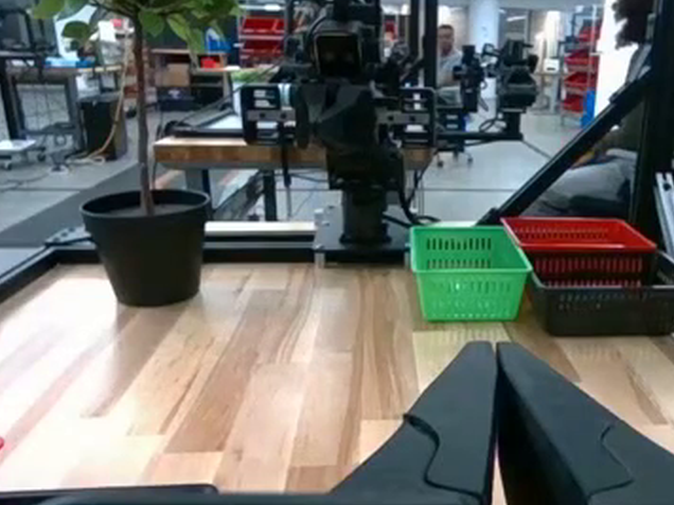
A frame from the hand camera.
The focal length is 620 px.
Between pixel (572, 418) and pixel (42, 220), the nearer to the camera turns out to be pixel (572, 418).
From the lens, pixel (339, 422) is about 44.9 centimeters away.
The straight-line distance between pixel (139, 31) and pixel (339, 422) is 39.3 centimeters.
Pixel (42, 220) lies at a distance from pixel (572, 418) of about 455.1 centimeters.
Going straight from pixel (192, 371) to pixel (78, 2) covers 32.9 centimeters.
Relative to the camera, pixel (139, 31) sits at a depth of 59.0 centimeters.
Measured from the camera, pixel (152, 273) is 65.4 centimeters away.
